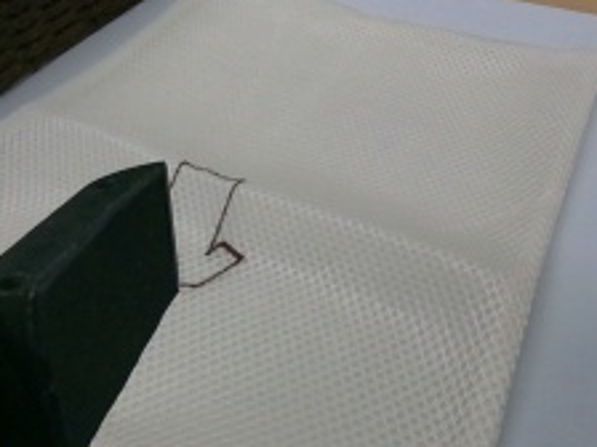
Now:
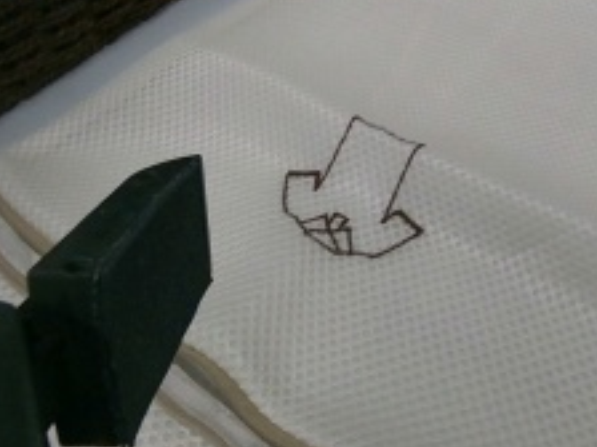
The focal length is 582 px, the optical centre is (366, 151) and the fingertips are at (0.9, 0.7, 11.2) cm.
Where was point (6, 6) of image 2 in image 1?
out of view
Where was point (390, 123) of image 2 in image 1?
[217, 165]
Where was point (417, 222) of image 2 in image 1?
[238, 250]
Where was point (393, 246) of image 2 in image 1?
[214, 274]
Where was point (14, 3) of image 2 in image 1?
out of view
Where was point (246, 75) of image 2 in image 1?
[85, 135]
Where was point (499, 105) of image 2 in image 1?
[323, 138]
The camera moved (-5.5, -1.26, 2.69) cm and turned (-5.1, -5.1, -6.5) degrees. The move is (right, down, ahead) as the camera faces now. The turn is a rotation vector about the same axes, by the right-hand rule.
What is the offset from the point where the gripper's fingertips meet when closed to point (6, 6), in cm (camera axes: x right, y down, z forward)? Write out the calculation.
In image 1: out of view, so can't triangulate
Estimated depth ≈ 25.6 cm
Right of the camera ≈ -16.0 cm
Down from the camera ≈ -6.4 cm
Offset = (right, down, depth) - fingertips = (-16.0, -6.4, 25.6) - (0.9, 0.7, 11.2) = (-16.9, -7.1, 14.4) cm
Between the fingers? no
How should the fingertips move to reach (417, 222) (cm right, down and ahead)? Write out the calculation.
In image 1: (238, 250)
Lens distortion: small
Corrected for the turn = (238, 250) rotated by (5.1, 5.1, 6.5) degrees = (285, 185)
Disparity in x = 285 - 417 = -132 px
Pixels from centre = 285 - 366 = -81 px
Depth = (focal length · move right - pixels from centre · move ahead) / disparity = (582 · (-5.5) - (-81) · 2.69) / (-132) = (-3201 - (-217.89)) / (-132) = -2983.11 / (-132) = 22.6 cm
Right of the camera = (x - centre x) · depth / focal length = (417 - 366) · 22.6 / 582 = 2.0 cm
Down from the camera = (y - centre y) · depth / focal length = (222 - 151) · 22.6 / 582 = 2.8 cm
Offset = (right, down, depth) - fingertips = (2.0, 2.8, 22.6) - (0.9, 0.7, 11.2) = (1.1, 2.1, 11.4) cm
Between the fingers? no
